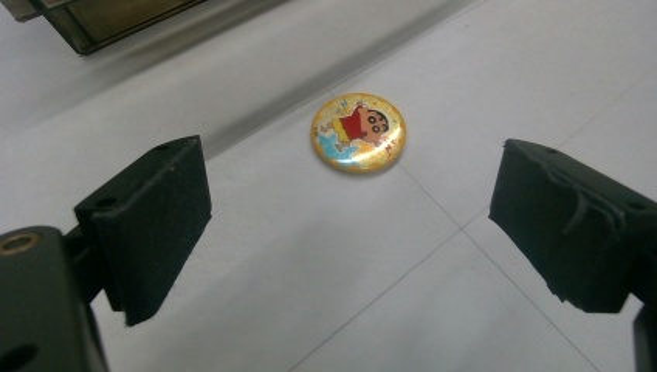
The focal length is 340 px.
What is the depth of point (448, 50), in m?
0.185
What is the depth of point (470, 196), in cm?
14.6
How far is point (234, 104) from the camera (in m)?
0.168
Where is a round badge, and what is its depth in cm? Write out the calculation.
Position in the image: (358, 126)
Edge pixels: (312, 133), (405, 133)
Span in pixels = 405 - 312 = 93 px
Real span ≈ 4.2 cm
Depth = focal length · real span / span in pixels = 340 · 4.2 / 93 = 15.4 cm
